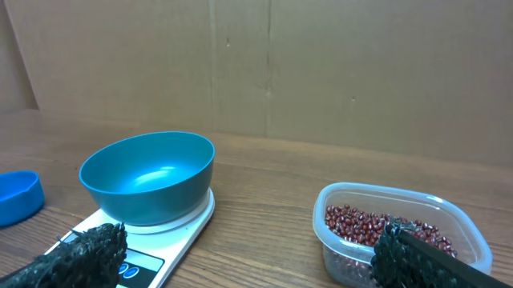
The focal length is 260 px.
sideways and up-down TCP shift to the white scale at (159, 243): left 11.6 centimetres / down 16.9 centimetres
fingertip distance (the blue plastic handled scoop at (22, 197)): 43.1 centimetres
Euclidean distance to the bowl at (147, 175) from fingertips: 35.5 centimetres
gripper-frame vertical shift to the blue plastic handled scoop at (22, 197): down 15.3 centimetres
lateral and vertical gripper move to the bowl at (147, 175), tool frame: left 17.0 centimetres / down 14.5 centimetres
